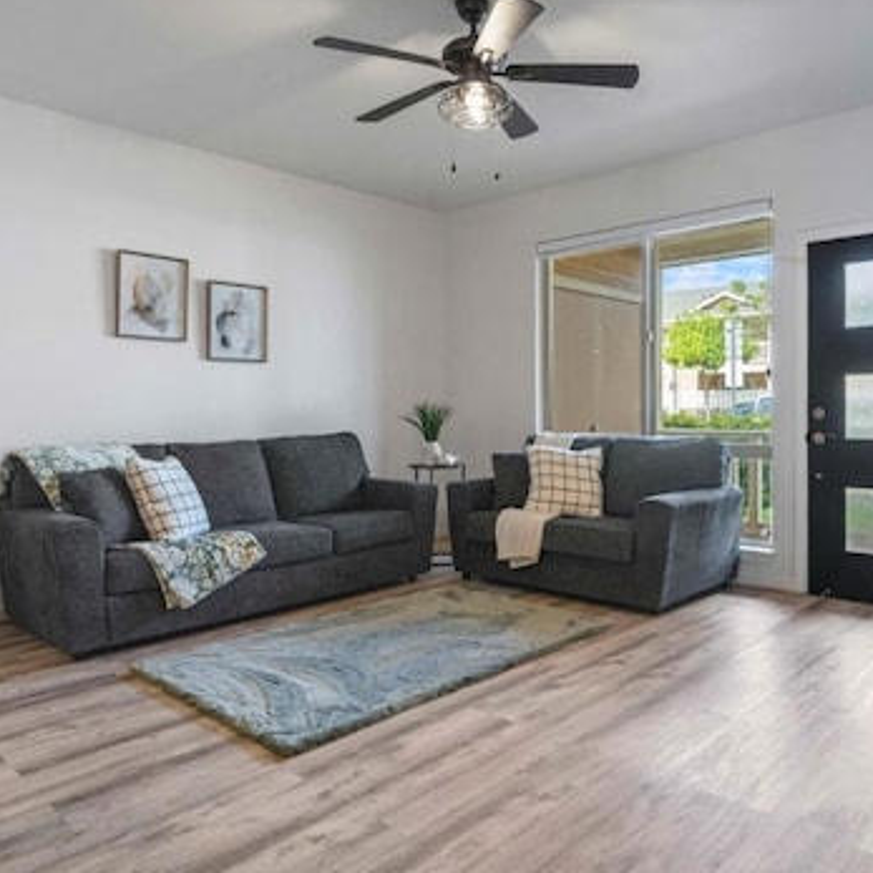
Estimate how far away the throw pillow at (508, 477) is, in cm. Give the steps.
Opposite edges: (509, 452), (513, 507)
True size ≈ 34.4 cm
Apparent size = sqrt((513 - 509)^2 + (507 - 452)^2) = 55 px
Focal length ≈ 750 px
Distance from the camera = focal length * true size / apparent size = 750 * 34.4 / 55 = 469.1 cm
